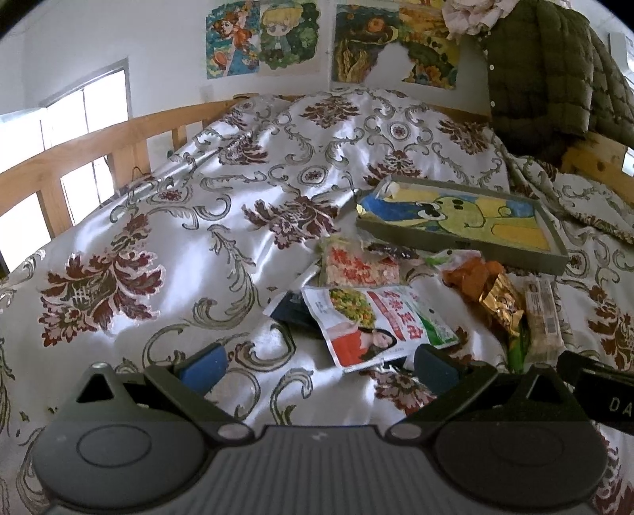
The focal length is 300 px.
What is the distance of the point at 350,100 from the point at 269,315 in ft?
2.502

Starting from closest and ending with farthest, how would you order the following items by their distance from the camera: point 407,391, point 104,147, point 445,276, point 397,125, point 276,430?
point 276,430 < point 407,391 < point 445,276 < point 104,147 < point 397,125

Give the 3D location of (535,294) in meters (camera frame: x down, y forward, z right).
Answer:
(0.025, 0.302, 0.273)

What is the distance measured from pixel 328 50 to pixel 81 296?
124.1 centimetres

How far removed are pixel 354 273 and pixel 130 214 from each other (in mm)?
310

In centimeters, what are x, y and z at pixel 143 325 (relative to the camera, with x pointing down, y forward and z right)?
(4.9, 24.6, -17.3)

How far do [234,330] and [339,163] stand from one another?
1.624ft

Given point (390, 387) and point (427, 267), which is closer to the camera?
point (390, 387)

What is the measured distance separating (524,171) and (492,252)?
1.559ft

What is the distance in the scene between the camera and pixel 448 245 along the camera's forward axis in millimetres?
411

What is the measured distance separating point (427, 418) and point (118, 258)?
332 mm

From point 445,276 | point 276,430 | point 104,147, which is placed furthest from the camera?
point 104,147

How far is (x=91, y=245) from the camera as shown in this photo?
0.297m

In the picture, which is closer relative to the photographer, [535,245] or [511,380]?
[511,380]

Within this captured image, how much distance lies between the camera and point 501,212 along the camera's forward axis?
53.4 centimetres

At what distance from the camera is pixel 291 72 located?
3.387 feet

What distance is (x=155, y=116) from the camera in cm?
54.2

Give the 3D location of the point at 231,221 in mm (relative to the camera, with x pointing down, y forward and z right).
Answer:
(-78, 410, -130)

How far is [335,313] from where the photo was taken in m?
0.266

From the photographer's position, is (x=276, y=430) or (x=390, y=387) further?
(x=390, y=387)

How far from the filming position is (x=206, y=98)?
43.65 inches

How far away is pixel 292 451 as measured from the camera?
0.053 m

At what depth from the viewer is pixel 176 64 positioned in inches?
39.61
